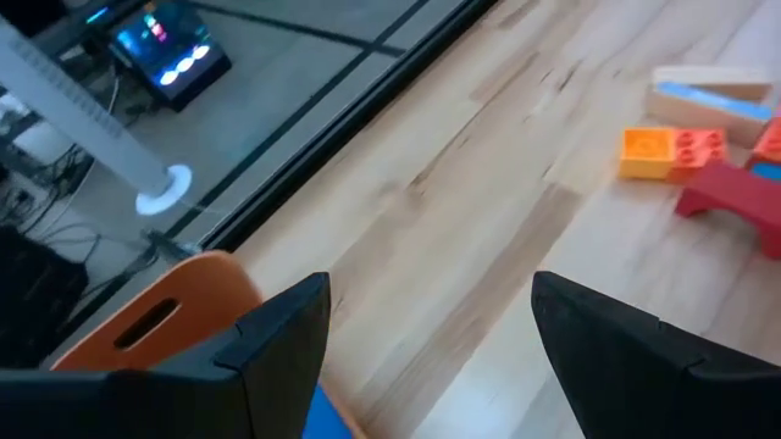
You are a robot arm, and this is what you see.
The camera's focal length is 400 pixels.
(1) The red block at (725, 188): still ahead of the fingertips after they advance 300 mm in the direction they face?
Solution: No
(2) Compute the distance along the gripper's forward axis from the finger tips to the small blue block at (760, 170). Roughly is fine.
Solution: 153 mm
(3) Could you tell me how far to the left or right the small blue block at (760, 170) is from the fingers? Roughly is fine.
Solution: Right: 226 mm
